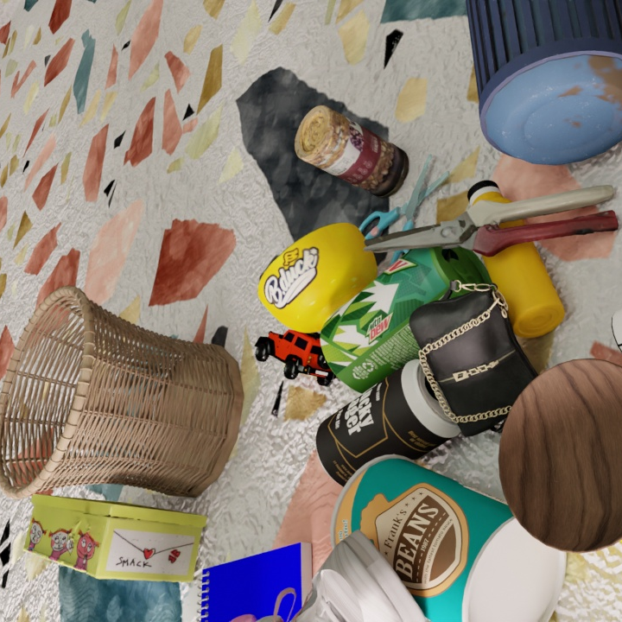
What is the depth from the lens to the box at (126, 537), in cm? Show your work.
Edge pixels: (27, 530), (198, 553)
True size across the view ≈ 20.0 cm
Size in pixels = sqrt((198 - 27)^2 + (553 - 530)^2) = 173 px
Focal length ≈ 790 px
Depth = focal length * true size / size in pixels = 790 * 20.0 / 173 = 91.3 cm
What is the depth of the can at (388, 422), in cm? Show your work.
Edge pixels: (322, 466), (436, 398)
True size across the view ≈ 11.2 cm
Size in pixels = sqrt((436 - 322)^2 + (466 - 398)^2) = 133 px
Depth = focal length * true size / size in pixels = 790 * 11.2 / 133 = 66.5 cm
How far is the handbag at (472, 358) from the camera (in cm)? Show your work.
Edge pixels: (446, 293), (503, 423)
True size across the view ≈ 10.8 cm
Size in pixels = sqrt((503 - 446)^2 + (423 - 293)^2) = 142 px
Depth = focal length * true size / size in pixels = 790 * 10.8 / 142 = 60.1 cm
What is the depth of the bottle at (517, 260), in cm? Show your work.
Edge pixels: (478, 182), (546, 334)
True size across the view ≈ 13.5 cm
Size in pixels = sqrt((546 - 478)^2 + (334 - 182)^2) = 167 px
Depth = focal length * true size / size in pixels = 790 * 13.5 / 167 = 63.9 cm
